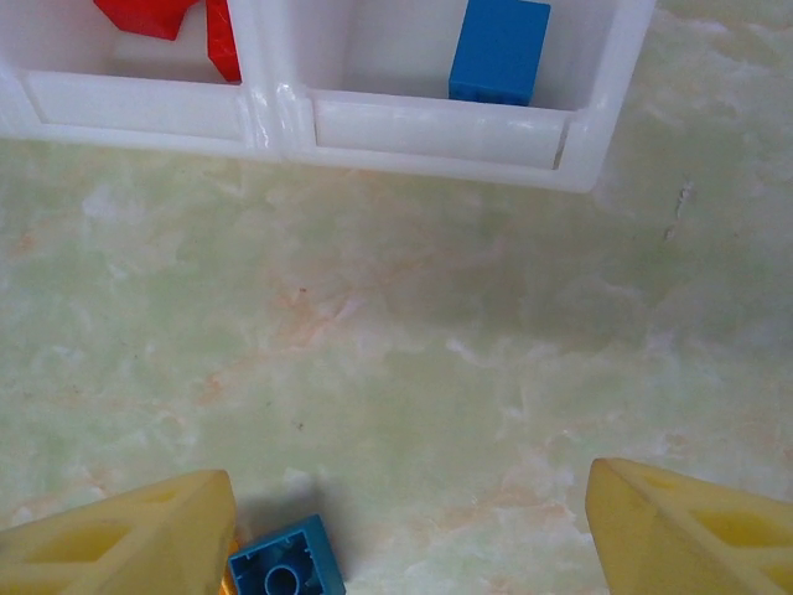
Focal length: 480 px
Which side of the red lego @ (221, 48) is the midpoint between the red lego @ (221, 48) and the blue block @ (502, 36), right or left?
Right.
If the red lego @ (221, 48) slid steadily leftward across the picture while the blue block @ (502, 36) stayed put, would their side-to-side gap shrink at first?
No.
